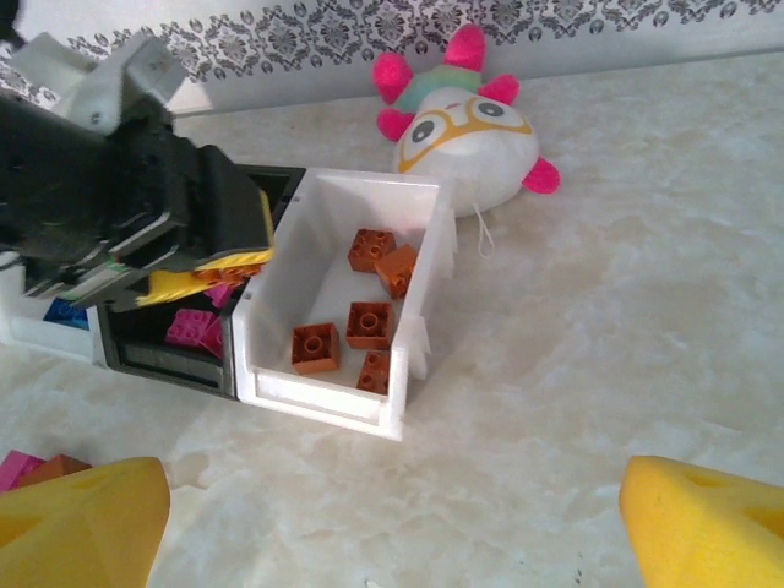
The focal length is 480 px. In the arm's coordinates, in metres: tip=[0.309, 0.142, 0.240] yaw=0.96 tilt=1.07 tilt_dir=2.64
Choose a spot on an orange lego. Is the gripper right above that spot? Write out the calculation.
Orange lego: pixel (314, 342)
Where the gripper would land: (470, 580)
Error right in the image ≈ -0.100 m
Error up in the image ≈ 0.156 m
Image right, in the arm's axes = (cos(yaw), sin(yaw)) = (cos(0.96), sin(0.96)) = (0.574, 0.819)
Image up, in the arm's axes = (-sin(yaw), cos(yaw)) = (-0.819, 0.574)
Move = error right × image right + error up × image up = -0.100 × (0.574, 0.819) + 0.156 × (-0.819, 0.574) = (-0.185, 0.008) m
New position = tip + move = (0.309, 0.142) + (-0.185, 0.008) = (0.124, 0.150) m
Length of the move = √((-0.185)² + 0.008²) = 0.185 m
Lined up (within 0.02 m)? 0.185 ≥ 0.02, so no
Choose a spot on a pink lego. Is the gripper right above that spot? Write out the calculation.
Pink lego: pixel (17, 464)
Where the gripper would land: (470, 580)
Error right in the image ≈ -0.310 m
Error up in the image ≈ 0.073 m
Image right, in the arm's axes = (cos(yaw), sin(yaw)) = (cos(0.96), sin(0.96)) = (0.574, 0.819)
Image up, in the arm's axes = (-sin(yaw), cos(yaw)) = (-0.819, 0.574)
Move = error right × image right + error up × image up = -0.310 × (0.574, 0.819) + 0.073 × (-0.819, 0.574) = (-0.238, -0.212) m
New position = tip + move = (0.309, 0.142) + (-0.238, -0.212) = (0.071, -0.070) m
Length of the move = √((-0.238)² + (-0.212)²) = 0.319 m
Lined up (within 0.02 m)? 0.319 ≥ 0.02, so no
